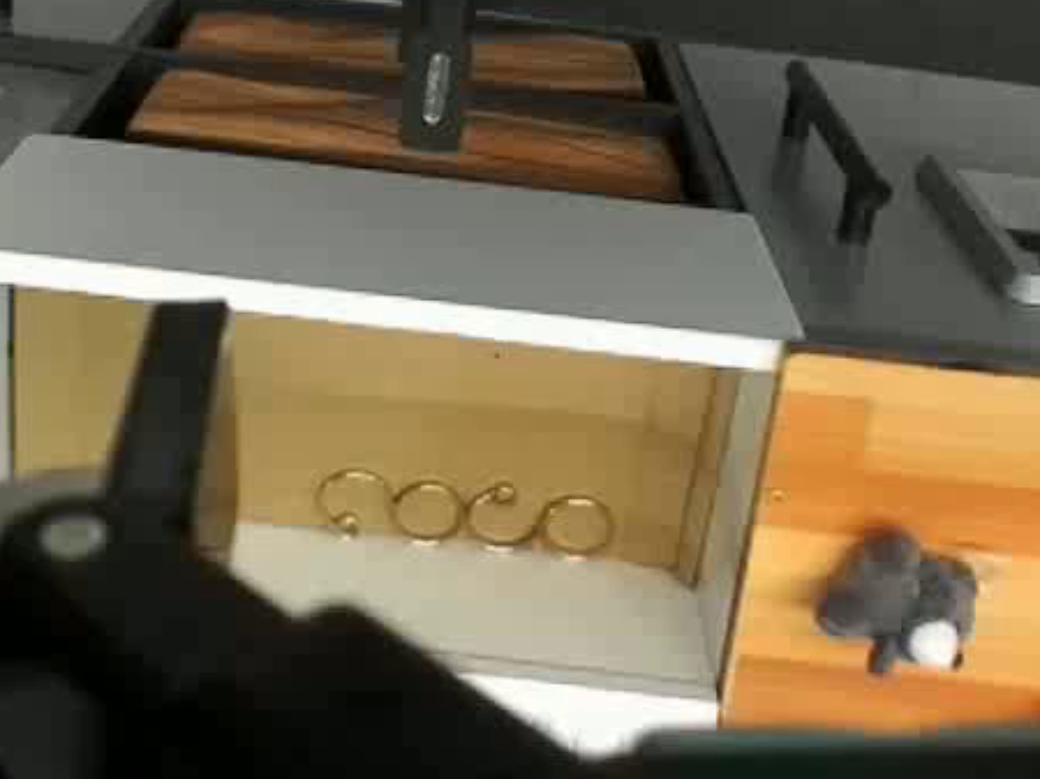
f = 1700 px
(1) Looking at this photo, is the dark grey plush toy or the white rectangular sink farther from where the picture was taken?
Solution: The white rectangular sink.
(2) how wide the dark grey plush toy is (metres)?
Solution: 0.056m.
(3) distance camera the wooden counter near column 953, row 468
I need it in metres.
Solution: 0.652m.
